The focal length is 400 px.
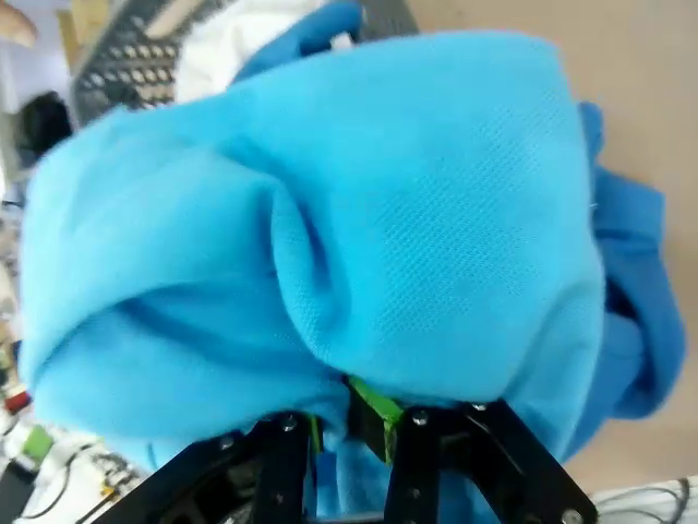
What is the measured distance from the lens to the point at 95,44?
0.624ft

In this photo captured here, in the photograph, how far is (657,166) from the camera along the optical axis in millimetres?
180

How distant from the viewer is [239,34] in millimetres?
176

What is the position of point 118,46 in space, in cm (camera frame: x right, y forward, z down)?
(-15.7, 20.6, -15.4)

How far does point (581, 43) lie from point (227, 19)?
0.224 meters

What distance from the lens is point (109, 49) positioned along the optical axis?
20.4 cm

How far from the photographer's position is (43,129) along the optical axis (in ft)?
5.355

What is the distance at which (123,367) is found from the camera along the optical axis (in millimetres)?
88

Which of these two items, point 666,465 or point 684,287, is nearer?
point 684,287

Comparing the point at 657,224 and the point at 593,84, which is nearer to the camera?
the point at 657,224

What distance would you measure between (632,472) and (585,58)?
334mm

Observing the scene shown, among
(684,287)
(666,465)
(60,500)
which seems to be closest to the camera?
(684,287)

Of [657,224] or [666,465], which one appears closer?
[657,224]

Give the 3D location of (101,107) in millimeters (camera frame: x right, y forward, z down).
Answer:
(-186, 239, -124)

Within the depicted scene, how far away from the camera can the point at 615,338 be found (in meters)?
0.135

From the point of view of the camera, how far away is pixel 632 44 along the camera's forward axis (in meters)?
0.160

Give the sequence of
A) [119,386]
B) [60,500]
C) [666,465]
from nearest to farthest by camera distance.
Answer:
[119,386]
[666,465]
[60,500]

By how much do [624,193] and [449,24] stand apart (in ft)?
0.477

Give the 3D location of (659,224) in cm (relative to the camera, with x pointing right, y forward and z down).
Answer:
(16.2, 16.1, -2.5)

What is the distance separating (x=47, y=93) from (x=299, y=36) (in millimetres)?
2498

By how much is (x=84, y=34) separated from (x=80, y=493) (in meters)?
2.158

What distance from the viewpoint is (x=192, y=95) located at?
0.249m
